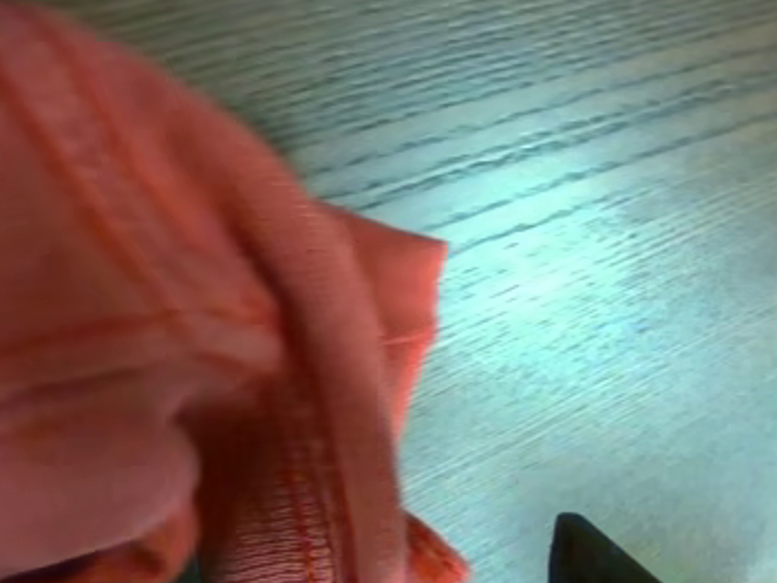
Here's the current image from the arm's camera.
vertical error from the gripper axis to the cloth at [47, 345], wrist view (cm) = up 3.5
the cloth at [47, 345] lateral displacement from the gripper axis (cm) = left 3.4
